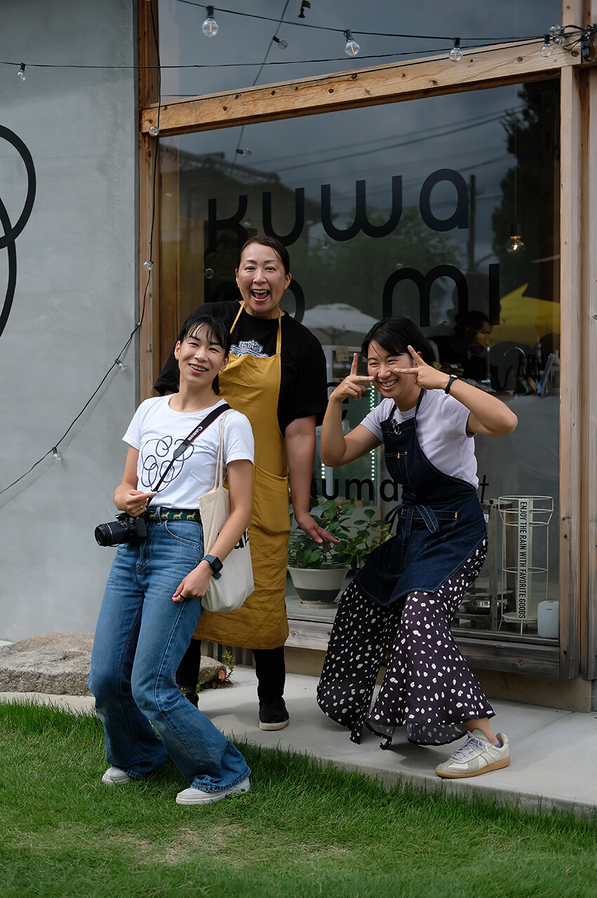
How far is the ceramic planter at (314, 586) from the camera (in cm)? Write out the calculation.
Edges: (287, 570), (348, 570)
Real span ≈ 33.4 cm
Apparent span = 348 - 287 = 61 px
Focal length ≈ 980 px
Depth = focal length · real span / apparent span = 980 · 33.4 / 61 = 536.6 cm
